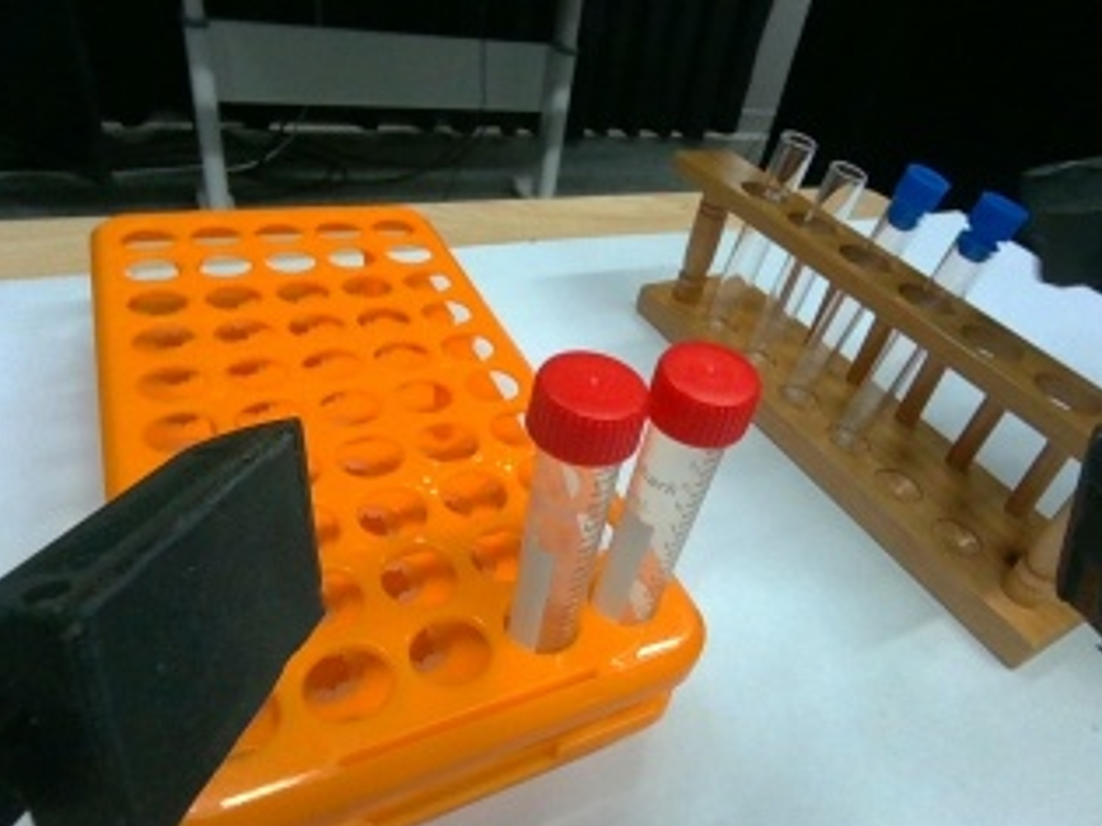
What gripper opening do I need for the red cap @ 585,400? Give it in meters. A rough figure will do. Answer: 0.02 meters
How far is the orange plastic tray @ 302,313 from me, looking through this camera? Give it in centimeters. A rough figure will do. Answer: 26 centimeters
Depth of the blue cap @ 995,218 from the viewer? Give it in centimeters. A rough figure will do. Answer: 25 centimeters
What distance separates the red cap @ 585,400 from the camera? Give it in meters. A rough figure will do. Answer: 0.13 meters
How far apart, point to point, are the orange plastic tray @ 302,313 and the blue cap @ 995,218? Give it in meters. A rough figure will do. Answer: 0.23 meters
